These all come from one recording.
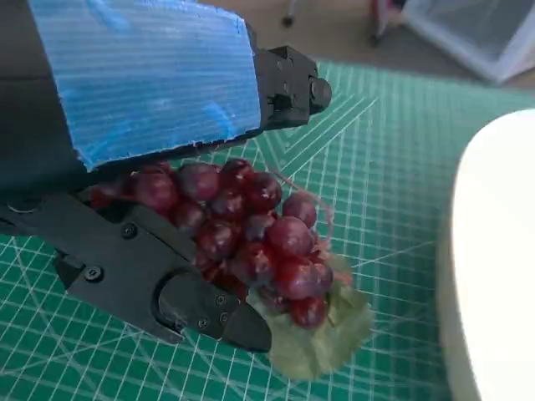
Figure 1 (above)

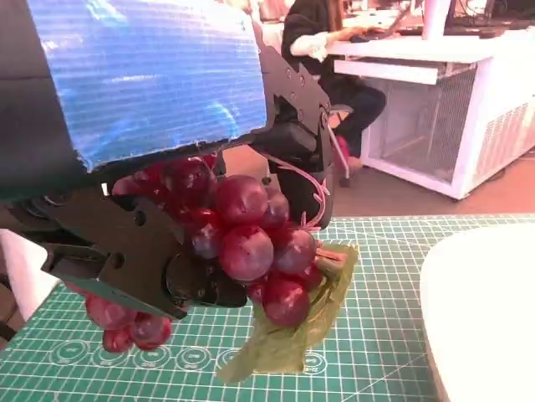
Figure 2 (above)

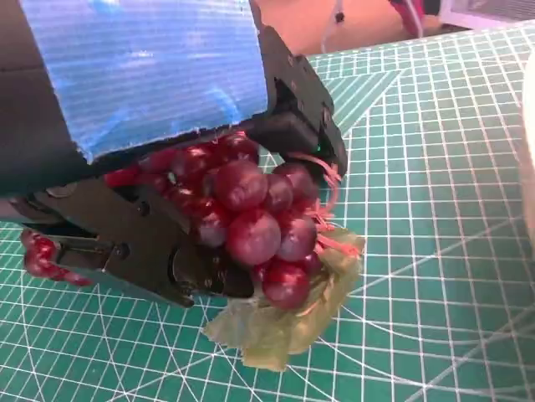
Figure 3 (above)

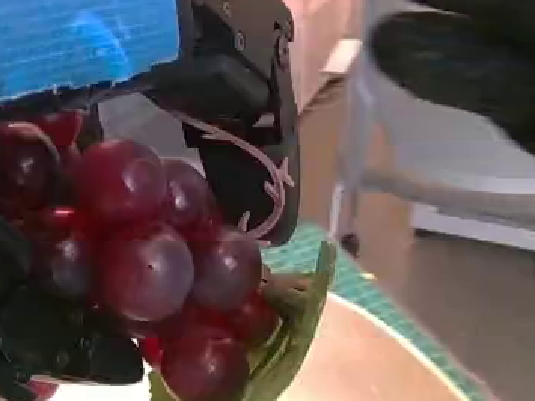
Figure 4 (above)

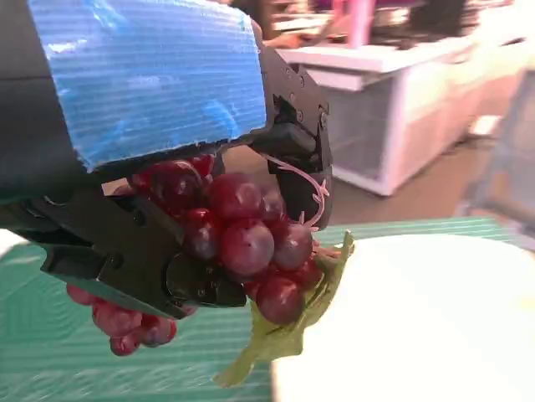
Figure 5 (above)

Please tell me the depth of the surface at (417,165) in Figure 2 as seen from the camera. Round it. The surface at (417,165) in Figure 2 sits about 64 inches away.
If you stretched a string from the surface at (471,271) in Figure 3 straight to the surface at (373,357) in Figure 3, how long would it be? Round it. It's about 2 inches.
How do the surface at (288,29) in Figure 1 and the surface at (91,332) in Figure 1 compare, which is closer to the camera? That's the surface at (91,332) in Figure 1.
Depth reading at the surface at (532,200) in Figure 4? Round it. Looks like 46 inches.
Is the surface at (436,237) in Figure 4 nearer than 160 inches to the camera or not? yes
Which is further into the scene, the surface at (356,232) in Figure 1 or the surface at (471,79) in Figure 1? the surface at (471,79) in Figure 1
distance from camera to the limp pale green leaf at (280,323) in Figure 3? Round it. 4 inches, roughly.
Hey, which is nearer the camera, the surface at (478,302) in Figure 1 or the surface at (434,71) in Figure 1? It's the surface at (478,302) in Figure 1.
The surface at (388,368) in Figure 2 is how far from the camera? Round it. I'd say 9 inches.
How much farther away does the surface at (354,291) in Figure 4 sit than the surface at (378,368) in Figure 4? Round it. Just about 4 inches.
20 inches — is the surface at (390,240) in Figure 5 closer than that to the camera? yes
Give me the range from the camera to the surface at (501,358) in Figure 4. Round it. I'd estimate 56 inches.
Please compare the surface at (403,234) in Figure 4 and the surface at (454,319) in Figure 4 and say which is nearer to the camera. I'd say the surface at (454,319) in Figure 4.
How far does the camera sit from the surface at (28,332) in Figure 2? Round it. About 10 inches.
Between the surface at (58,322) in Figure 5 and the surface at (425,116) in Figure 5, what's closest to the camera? It's the surface at (58,322) in Figure 5.
